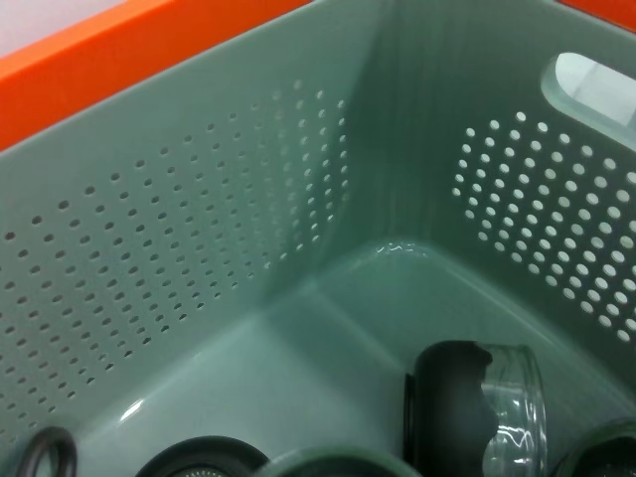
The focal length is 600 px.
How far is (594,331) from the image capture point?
0.976 ft

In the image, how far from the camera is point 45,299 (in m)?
0.23

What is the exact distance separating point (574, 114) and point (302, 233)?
0.14 metres

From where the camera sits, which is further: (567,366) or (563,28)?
(567,366)

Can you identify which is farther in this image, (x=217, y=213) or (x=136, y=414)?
(x=136, y=414)

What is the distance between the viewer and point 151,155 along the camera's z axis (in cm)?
22.2

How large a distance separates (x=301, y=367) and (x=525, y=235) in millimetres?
131

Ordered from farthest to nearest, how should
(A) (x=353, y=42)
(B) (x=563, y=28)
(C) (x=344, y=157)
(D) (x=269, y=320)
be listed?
(D) (x=269, y=320) > (C) (x=344, y=157) > (A) (x=353, y=42) > (B) (x=563, y=28)

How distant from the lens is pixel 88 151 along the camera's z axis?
0.20m

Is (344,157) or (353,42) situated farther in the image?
(344,157)

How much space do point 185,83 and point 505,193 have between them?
156 mm

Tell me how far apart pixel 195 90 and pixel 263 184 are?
66 millimetres

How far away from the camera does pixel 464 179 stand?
11.71 inches

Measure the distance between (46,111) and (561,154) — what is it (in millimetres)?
193

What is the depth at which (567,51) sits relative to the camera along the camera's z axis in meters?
0.22

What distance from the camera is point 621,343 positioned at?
0.939 feet

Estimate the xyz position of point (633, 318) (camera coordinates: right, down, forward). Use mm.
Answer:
(143, 34, 272)

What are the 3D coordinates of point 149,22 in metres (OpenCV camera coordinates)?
(-0.050, -0.069, 0.190)

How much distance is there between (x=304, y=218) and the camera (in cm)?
31.0

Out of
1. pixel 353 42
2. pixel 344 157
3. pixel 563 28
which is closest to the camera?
pixel 563 28

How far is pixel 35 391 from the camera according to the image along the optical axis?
0.862 feet

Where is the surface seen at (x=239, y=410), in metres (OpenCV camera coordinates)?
(-0.036, 0.085, 0.307)

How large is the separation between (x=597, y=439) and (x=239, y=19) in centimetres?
21.7
